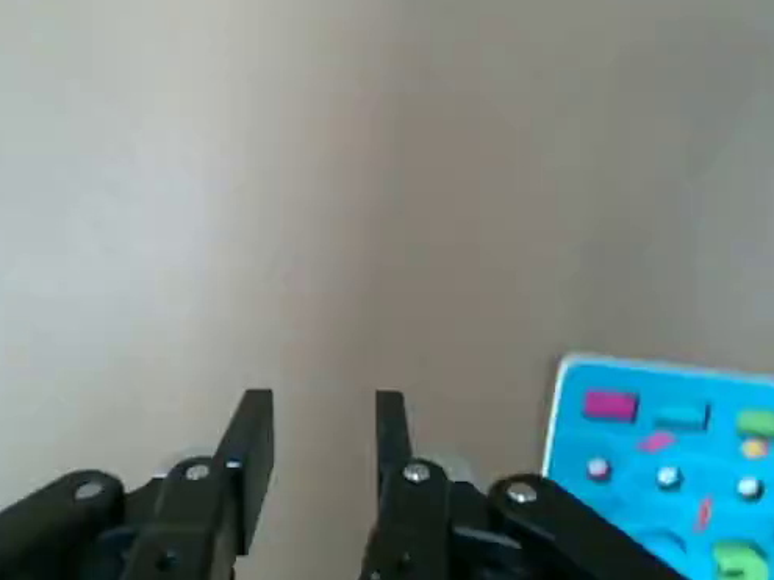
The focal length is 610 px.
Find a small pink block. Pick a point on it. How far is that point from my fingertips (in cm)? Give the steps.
Where the fingertips would meet: at (325, 422), depth ≈ 15.6 cm
Small pink block: at (610, 405), depth ≈ 28.0 cm
Forward = object depth - fingertip depth = 28.0 - 15.6 = 12.4 cm
Right of the fingertips ≈ 12.6 cm
Down from the fingertips ≈ 3.3 cm
Straight-line distance = √(forward² + right² + down²) = √(12.4² + 12.6² + 3.3²) = 18.0 cm
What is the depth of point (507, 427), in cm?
29.0
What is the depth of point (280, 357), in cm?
29.2
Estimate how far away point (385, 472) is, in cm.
11.2
